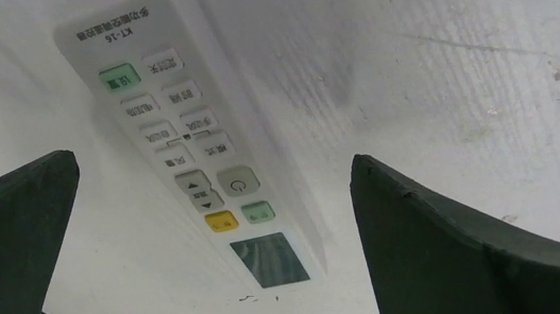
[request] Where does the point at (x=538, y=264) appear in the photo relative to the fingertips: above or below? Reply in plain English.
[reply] The point at (x=538, y=264) appears below the fingertips in the photo.
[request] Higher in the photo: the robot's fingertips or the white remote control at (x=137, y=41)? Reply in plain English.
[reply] In the photo, the white remote control at (x=137, y=41) appears higher than the robot's fingertips.
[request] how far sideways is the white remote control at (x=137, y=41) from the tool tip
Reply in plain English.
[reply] 18 mm to the left or so.
